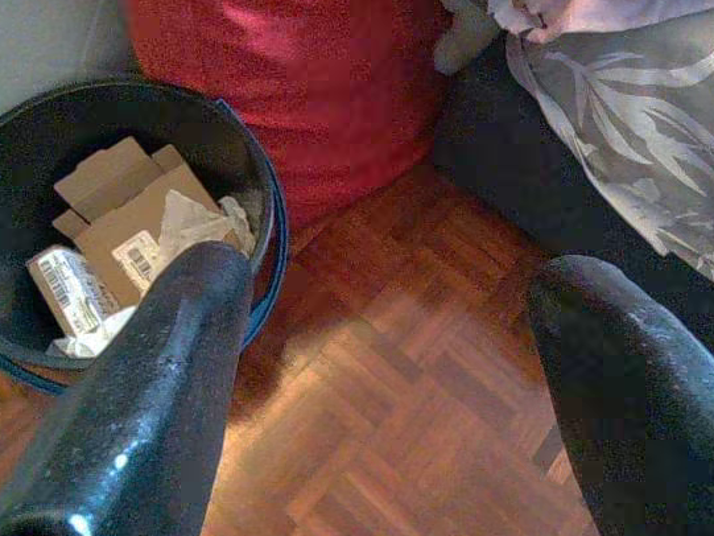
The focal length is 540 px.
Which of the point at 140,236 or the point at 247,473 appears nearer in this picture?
the point at 140,236

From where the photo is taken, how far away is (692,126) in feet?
1.684

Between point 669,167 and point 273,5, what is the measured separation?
43.5cm

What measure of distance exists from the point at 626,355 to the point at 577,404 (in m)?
0.018

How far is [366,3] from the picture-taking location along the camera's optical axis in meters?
0.527

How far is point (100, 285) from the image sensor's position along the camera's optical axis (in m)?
0.552

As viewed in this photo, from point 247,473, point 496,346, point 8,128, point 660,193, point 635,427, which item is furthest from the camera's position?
point 496,346

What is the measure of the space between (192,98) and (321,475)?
471 mm

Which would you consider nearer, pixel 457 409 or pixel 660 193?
pixel 660 193

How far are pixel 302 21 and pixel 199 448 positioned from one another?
1.599 feet

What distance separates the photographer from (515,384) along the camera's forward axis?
0.746m

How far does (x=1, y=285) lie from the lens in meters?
0.529

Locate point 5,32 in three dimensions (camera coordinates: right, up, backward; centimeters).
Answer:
(-31.1, 20.9, -45.8)

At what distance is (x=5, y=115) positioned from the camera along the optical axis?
0.506 m

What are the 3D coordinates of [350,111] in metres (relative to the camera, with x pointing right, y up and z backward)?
(-0.008, 0.191, -0.646)

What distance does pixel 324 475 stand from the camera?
675mm

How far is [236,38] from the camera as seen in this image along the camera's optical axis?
0.463 m

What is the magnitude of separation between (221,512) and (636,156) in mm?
628

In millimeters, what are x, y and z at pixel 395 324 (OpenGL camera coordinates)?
(55, -80, -763)

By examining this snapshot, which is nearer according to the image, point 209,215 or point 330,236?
point 209,215

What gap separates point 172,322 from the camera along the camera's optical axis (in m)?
0.070

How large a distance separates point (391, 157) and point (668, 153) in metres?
0.364

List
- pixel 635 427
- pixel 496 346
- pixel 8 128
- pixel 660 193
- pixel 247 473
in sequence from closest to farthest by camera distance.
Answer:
pixel 635 427 < pixel 8 128 < pixel 660 193 < pixel 247 473 < pixel 496 346
